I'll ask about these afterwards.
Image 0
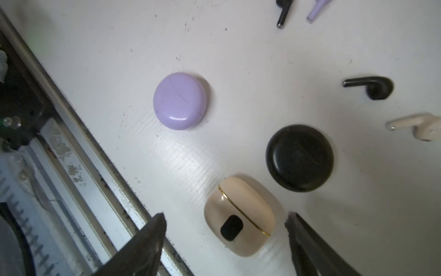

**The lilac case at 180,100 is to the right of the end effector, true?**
Nope

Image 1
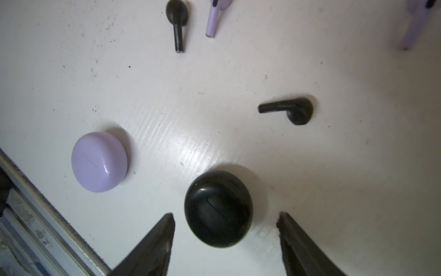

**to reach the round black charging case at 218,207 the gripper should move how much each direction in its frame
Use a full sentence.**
The fingertips will meet the round black charging case at 218,207 after a gripper-frame move of 0.4cm left, 0.2cm up and 0.8cm forward.

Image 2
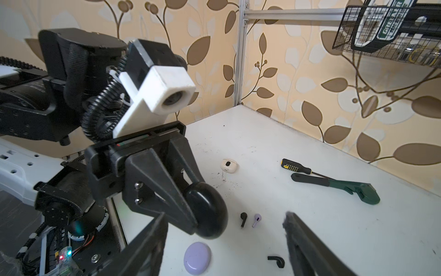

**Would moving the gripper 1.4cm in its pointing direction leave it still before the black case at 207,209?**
Yep

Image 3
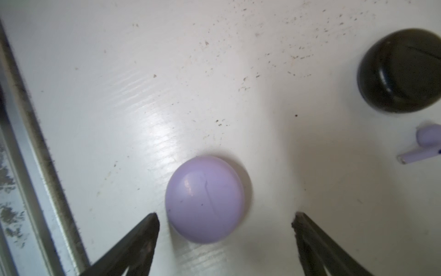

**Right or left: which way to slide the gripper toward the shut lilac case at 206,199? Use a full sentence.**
Relative to my fingers, the shut lilac case at 206,199 is on my left.

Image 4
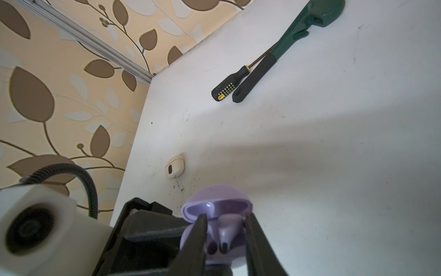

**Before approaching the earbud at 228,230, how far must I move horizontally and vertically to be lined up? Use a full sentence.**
Lining up the fingers on the earbud at 228,230 means moving them 0.2cm right and 0.4cm down.

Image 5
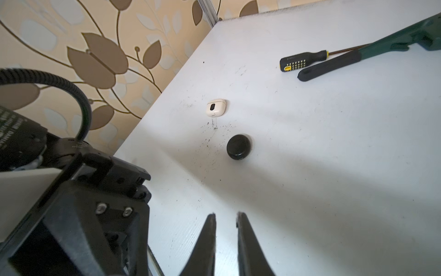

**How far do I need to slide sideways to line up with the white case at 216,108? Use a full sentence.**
The left/right displacement of the white case at 216,108 relative to the tool tip is 2.0cm left.

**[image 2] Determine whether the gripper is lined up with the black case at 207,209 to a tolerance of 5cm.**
Yep

